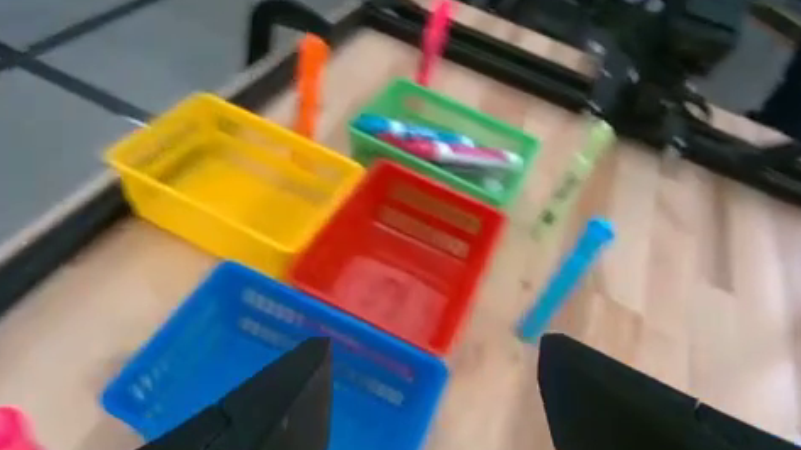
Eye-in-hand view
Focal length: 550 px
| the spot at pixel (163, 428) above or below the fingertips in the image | below |
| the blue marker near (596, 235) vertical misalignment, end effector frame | down by 42 mm |
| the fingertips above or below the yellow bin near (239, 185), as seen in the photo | below |
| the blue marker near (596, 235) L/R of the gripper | right |
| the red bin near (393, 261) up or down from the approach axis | down |
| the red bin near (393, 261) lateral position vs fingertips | left by 9 mm |
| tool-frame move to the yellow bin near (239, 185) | left by 138 mm, down by 36 mm, forward by 356 mm |
